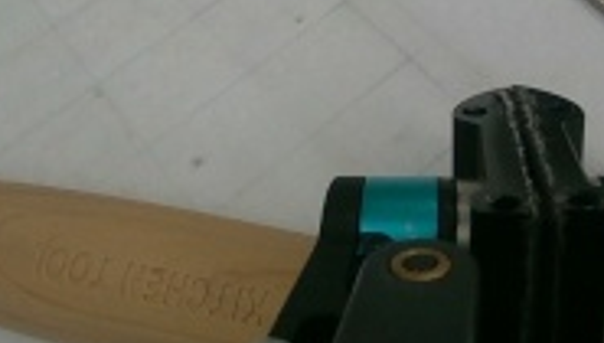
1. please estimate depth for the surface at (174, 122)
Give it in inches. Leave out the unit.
5.5
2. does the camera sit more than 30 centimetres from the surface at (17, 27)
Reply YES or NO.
NO
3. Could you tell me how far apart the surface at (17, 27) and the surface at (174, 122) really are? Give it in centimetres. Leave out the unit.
4.4
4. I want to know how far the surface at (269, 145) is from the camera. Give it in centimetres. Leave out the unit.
13.3
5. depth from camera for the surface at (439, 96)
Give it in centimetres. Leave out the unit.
12.9
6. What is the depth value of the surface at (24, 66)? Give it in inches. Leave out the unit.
6.0
